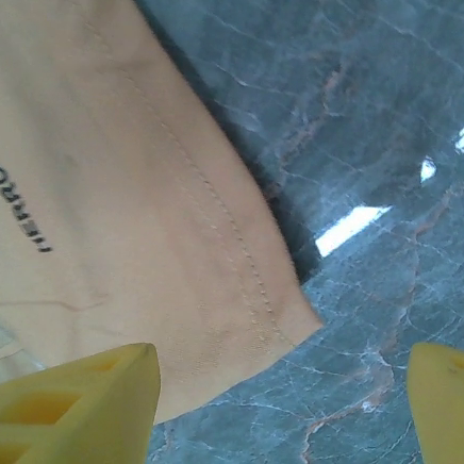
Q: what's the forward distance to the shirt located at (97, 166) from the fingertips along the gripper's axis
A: Approximately 4.8 cm.
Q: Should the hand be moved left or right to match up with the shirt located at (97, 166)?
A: Left.
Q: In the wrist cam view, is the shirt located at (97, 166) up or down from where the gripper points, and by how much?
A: 2.9 cm up.
